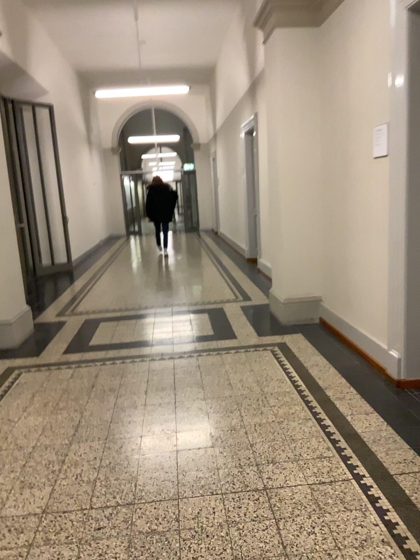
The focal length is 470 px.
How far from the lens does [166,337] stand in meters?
4.39

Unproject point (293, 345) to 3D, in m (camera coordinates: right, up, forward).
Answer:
(0.74, -0.63, 4.08)

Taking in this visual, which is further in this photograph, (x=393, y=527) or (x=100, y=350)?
(x=100, y=350)

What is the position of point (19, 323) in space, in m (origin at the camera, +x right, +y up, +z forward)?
(-1.91, -0.50, 4.70)

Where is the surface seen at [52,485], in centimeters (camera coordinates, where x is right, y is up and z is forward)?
(-77, -104, 228)

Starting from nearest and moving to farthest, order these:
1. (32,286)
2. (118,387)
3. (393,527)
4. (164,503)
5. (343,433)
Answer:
(393,527)
(164,503)
(343,433)
(118,387)
(32,286)

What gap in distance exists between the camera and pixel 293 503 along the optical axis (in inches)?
80.4

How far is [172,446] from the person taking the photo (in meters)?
2.57

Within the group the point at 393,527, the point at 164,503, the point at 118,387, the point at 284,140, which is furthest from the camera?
the point at 284,140

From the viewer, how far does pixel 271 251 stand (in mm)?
4766

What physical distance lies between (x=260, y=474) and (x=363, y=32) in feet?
9.91

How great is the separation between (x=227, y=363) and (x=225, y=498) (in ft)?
5.62

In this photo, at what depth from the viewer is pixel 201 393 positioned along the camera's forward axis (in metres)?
3.23

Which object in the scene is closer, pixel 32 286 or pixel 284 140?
pixel 284 140

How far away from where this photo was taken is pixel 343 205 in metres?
3.97

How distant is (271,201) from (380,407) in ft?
8.21

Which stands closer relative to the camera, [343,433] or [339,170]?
[343,433]

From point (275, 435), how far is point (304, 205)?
8.14ft

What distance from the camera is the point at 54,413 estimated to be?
305 centimetres

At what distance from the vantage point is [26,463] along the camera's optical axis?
2484mm

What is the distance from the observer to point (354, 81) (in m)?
3.51

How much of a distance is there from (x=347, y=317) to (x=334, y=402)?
4.11ft

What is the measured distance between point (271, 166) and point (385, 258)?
195 cm
